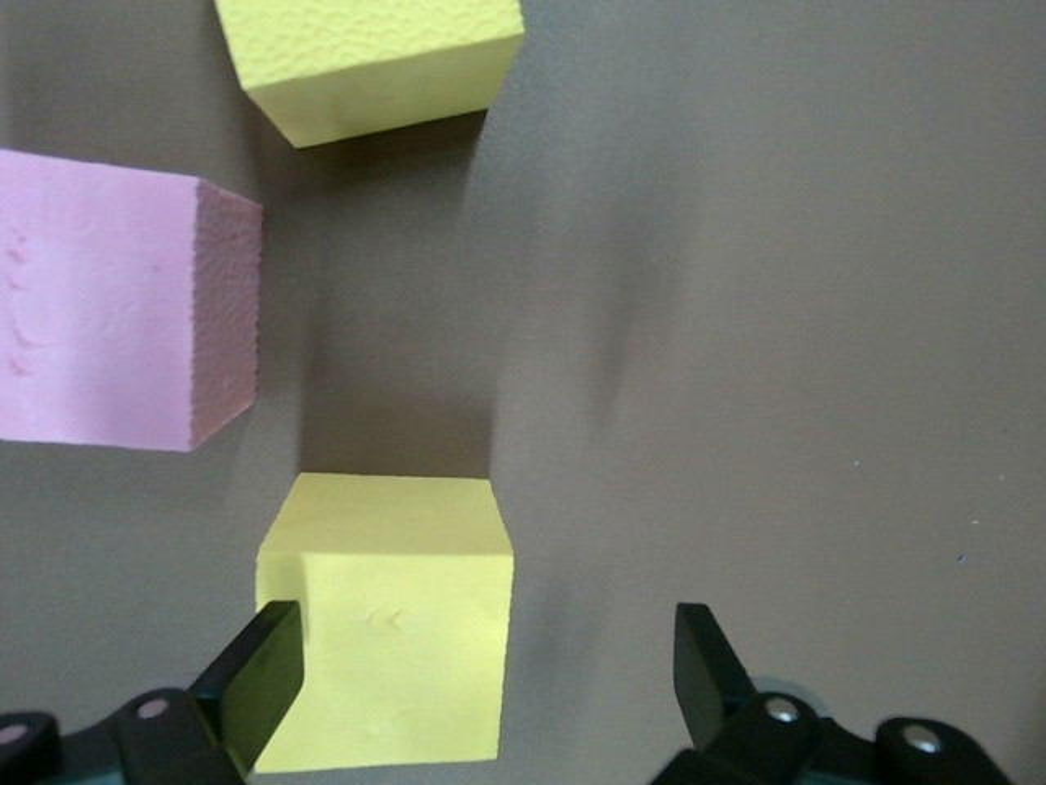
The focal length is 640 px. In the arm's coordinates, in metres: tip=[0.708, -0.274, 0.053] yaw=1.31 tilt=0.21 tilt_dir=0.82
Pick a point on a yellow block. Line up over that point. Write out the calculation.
Yellow block: pixel (384, 630)
Going straight down, the gripper lands at: (488, 639)
Gap right in the picture ≈ -0.026 m
Gap up in the picture ≈ 0.007 m
Picture right, in the arm's axes = (cos(yaw), sin(yaw)) = (cos(1.31), sin(1.31)) = (0.258, 0.966)
Picture up, in the arm's axes = (-sin(yaw), cos(yaw)) = (-0.966, 0.258)
Move = gap right × picture right + gap up × picture up = -0.026 × (0.258, 0.966) + 0.007 × (-0.966, 0.258) = (-0.013, -0.023) m
New position = tip + move = (0.708, -0.274) + (-0.013, -0.023) = (0.695, -0.297) m
Length of the move = √((-0.013)² + (-0.023)²) = 0.026 m
Lined up already (within 0.02 m)? 0.026 ≥ 0.02, so no
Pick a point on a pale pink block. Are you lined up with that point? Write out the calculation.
Pale pink block: pixel (123, 303)
Going straight down, the gripper lands at: (488, 639)
Gap right in the picture ≈ -0.075 m
Gap up in the picture ≈ 0.089 m
Picture right, in the arm's axes = (cos(yaw), sin(yaw)) = (cos(1.31), sin(1.31)) = (0.258, 0.966)
Picture up, in the arm's axes = (-sin(yaw), cos(yaw)) = (-0.966, 0.258)
Move = gap right × picture right + gap up × picture up = -0.075 × (0.258, 0.966) + 0.089 × (-0.966, 0.258) = (-0.105, -0.049) m
New position = tip + move = (0.708, -0.274) + (-0.105, -0.049) = (0.603, -0.323) m
Length of the move = √((-0.105)² + (-0.049)²) = 0.116 m
Lined up (within 0.02 m)? 0.116 ≥ 0.02, so no
